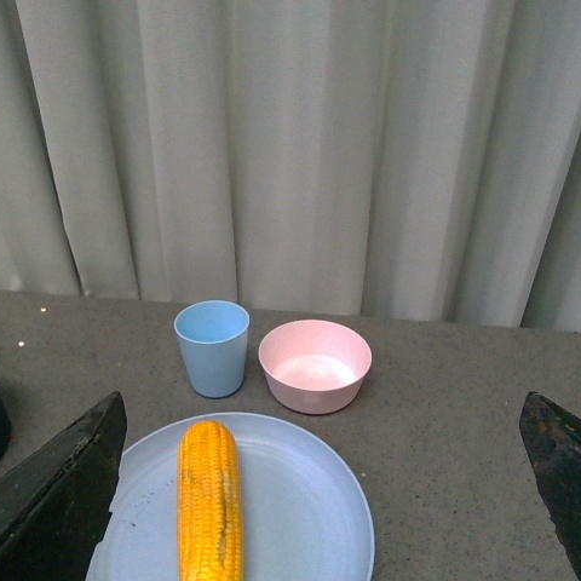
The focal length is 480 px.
Approach-axis distance from fingertips to the corn, please.
Answer: Approx. 13.2 centimeters.
I'm trying to aim at the corn — tell me the sideways and up/down shift.
Answer: 5.3 centimeters to the left, then 23.4 centimeters down.
Where is the plate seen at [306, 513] vertically relative to where my hand is pointing, in the wrist camera image?
Answer: 27.9 centimeters down.
find the forward offset of the plate from the fingertips along the gripper's pointing direction
Answer: Approx. 17.4 centimeters.
